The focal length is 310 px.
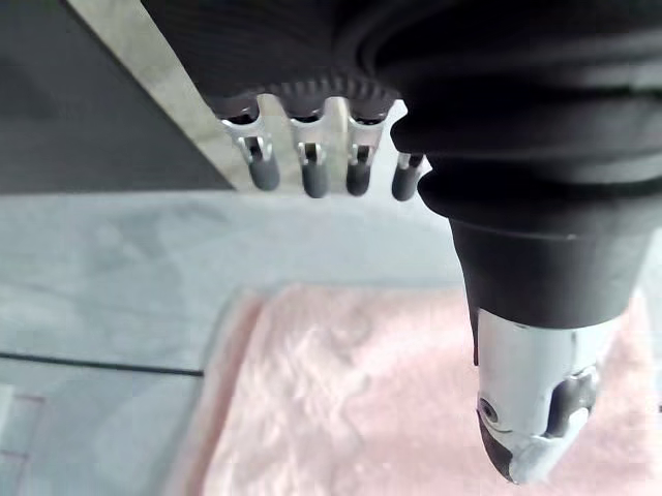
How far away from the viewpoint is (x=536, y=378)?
7.5cm

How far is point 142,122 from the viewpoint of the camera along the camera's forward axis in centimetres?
29.0

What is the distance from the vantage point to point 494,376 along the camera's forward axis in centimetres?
8.3

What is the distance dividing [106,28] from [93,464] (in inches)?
15.09

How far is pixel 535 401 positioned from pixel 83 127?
15.86 inches

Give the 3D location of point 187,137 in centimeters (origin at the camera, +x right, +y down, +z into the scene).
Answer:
(-15.1, -11.8, 30.8)

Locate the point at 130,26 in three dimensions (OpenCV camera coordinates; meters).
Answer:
(-0.138, -0.152, 0.203)

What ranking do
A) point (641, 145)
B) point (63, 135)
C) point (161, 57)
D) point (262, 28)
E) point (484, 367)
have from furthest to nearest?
point (63, 135) > point (161, 57) > point (484, 367) > point (262, 28) > point (641, 145)

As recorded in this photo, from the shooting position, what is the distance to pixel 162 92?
25.4 centimetres

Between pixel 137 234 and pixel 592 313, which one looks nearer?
pixel 592 313

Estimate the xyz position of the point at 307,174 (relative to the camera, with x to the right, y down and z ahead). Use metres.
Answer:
(-0.017, -0.043, 0.160)

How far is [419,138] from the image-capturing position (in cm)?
6.3

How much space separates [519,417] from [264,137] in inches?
5.20

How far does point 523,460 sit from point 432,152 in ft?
0.302

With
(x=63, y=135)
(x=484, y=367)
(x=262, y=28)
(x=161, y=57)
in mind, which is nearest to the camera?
(x=262, y=28)

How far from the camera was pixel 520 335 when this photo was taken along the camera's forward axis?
6.9 cm

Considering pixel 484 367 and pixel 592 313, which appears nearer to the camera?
pixel 592 313

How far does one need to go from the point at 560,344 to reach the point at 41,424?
0.476 m

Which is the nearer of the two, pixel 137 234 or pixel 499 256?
pixel 499 256

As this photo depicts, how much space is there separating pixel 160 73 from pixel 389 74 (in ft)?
0.827

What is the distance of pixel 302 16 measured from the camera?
0.061 metres

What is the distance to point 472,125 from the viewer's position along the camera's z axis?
51mm

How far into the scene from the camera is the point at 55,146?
1.085 feet
